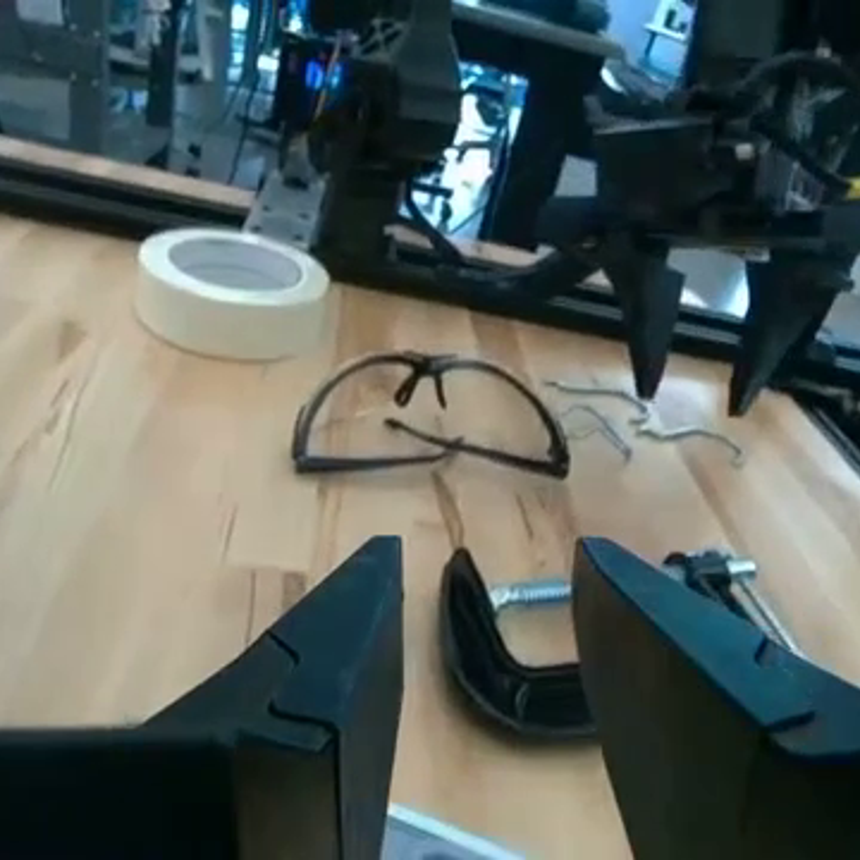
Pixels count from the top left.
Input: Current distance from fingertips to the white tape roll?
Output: ~36.3 cm
